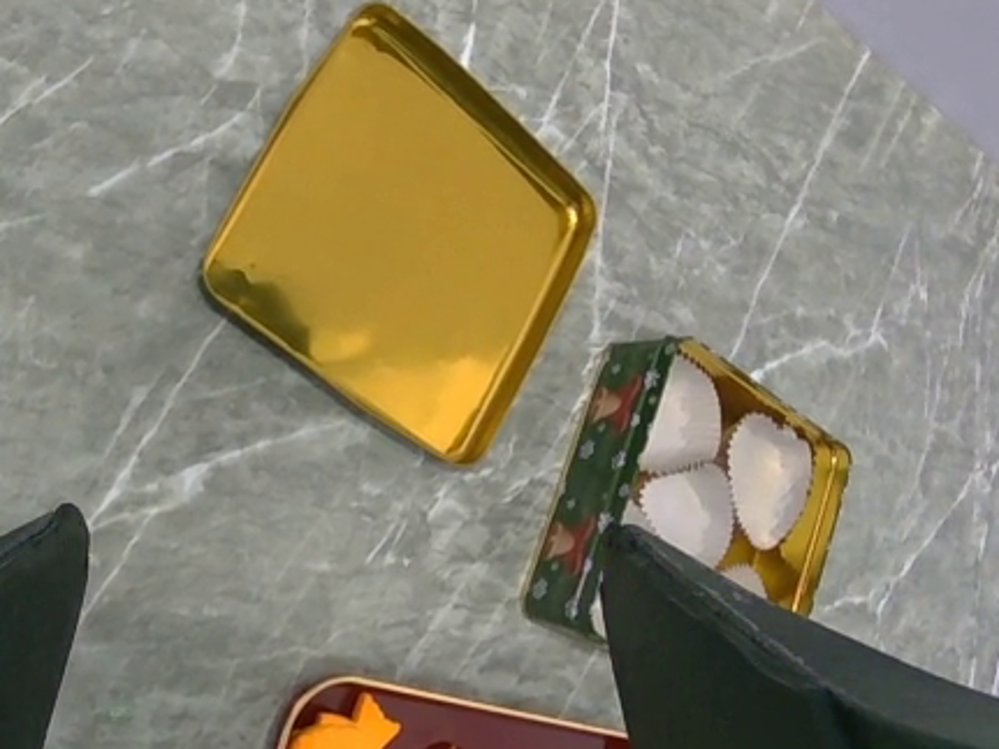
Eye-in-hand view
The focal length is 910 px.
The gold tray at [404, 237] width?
17.8 centimetres
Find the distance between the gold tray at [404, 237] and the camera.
45.9 centimetres
